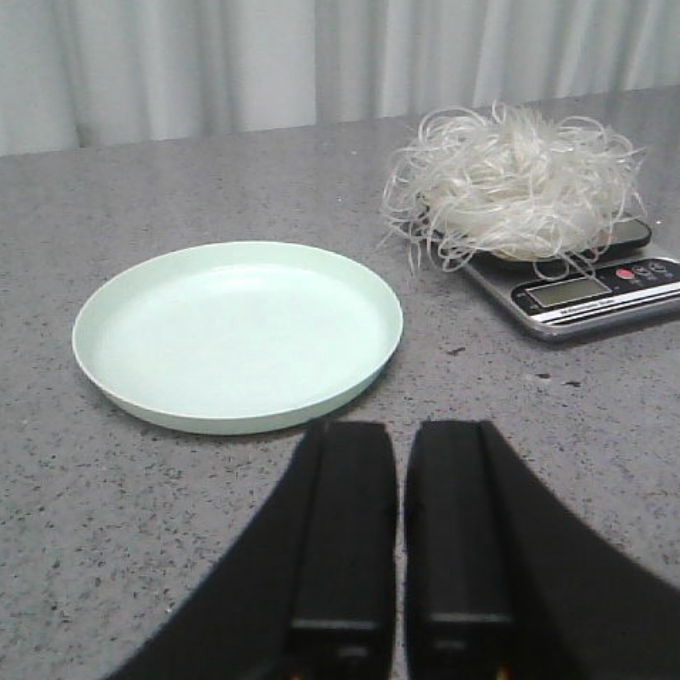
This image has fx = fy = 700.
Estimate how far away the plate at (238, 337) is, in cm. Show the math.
Real span ≈ 17.7 cm
Edges: (73, 337), (399, 337)
Apparent span = 399 − 73 = 326 px
Depth = focal length × real span ÷ apparent span = 700 × 17.7 ÷ 326 = 38.0 cm
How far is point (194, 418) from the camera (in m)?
0.331
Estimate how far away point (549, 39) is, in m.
0.914
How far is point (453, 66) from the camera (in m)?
0.862
